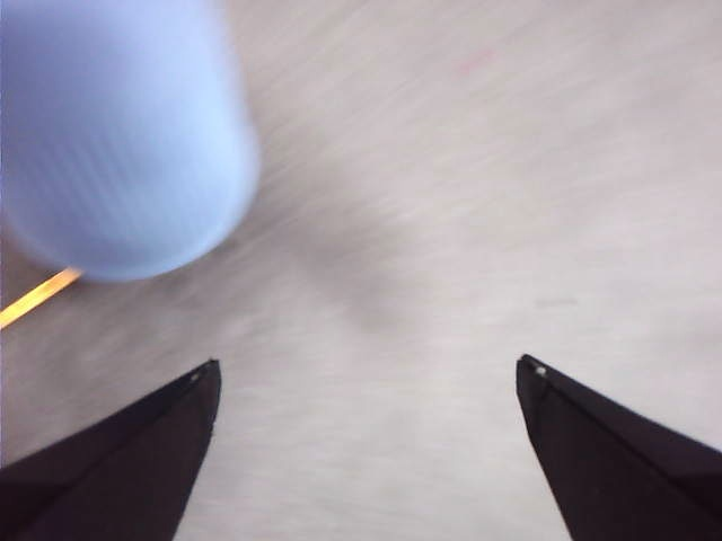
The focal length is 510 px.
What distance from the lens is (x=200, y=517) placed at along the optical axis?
208 mm

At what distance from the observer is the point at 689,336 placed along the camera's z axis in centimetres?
27.9

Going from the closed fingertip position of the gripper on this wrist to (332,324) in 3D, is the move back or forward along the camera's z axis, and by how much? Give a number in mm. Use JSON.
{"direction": "forward", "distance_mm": 100}

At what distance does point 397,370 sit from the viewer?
0.777ft

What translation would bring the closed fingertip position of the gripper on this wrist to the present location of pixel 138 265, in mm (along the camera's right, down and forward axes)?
(-80, -29, 45)

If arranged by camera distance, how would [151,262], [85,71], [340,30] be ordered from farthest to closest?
1. [340,30]
2. [151,262]
3. [85,71]

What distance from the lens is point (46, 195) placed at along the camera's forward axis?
0.149m

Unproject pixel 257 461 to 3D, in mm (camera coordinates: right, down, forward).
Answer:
(-47, 80, 216)

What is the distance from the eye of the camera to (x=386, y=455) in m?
0.230

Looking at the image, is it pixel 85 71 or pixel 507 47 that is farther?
pixel 507 47

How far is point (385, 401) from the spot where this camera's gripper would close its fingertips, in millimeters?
106

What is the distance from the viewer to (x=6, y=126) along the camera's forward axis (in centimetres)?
12.7

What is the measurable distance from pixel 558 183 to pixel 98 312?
0.231 meters

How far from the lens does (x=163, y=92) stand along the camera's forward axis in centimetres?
14.6

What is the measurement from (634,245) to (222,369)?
222 millimetres

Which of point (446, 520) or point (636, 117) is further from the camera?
point (636, 117)

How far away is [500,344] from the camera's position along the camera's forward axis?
252 mm

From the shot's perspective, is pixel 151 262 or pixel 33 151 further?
pixel 151 262

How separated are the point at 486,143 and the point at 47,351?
8.75 inches

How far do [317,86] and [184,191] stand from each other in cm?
11.0

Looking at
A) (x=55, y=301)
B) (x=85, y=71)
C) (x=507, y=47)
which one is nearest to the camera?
(x=85, y=71)

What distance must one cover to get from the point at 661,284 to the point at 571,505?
0.700 ft

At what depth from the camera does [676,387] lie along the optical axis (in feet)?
0.892

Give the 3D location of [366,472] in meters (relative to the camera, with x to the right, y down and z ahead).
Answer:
(-0.001, 0.089, 0.226)

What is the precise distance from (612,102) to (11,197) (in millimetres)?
290

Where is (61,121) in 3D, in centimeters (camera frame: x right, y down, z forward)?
(-7.7, -3.8, 12.9)

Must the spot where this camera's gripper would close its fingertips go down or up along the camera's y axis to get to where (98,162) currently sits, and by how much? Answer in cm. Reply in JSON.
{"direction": "up", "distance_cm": 5.7}
